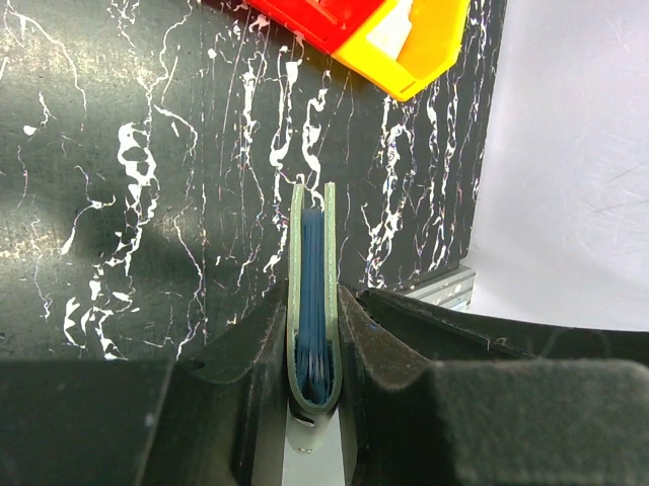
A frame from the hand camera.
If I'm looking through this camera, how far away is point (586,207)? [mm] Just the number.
583
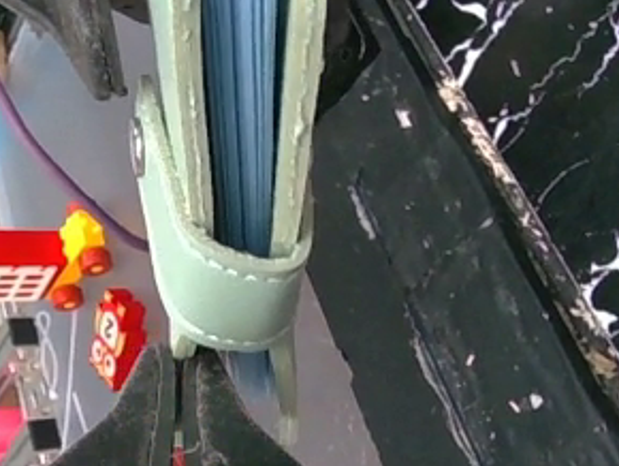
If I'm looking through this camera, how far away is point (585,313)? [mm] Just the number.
345
